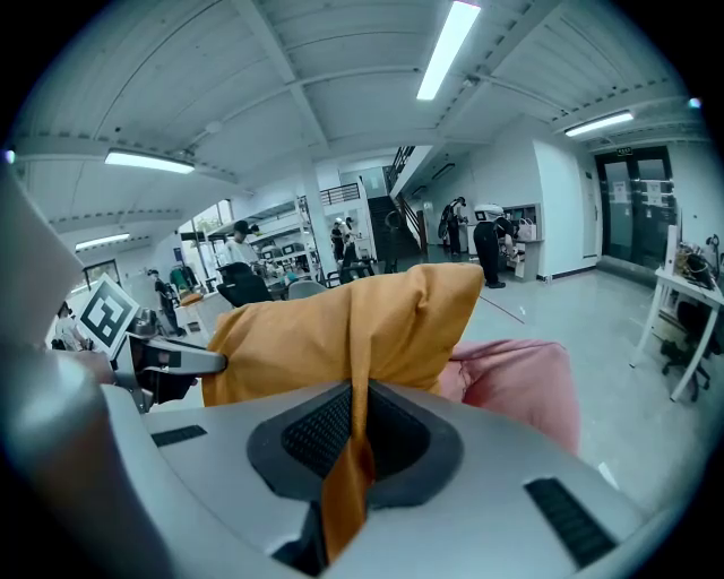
In this image, the depth of the surface at (343,175) is roughly 6.8 m.
Between the surface at (424,346) and the surface at (212,223), the one more in the foreground is the surface at (424,346).
The distance between the camera and the surface at (419,163) comes out to 3.3 m.
The distance from the surface at (276,258) to the surface at (234,193) is 1.9 m.
From where the picture was taken, the surface at (234,193) is about 2.7 m away.
The surface at (276,258) has a depth from the camera of 2.6 m.
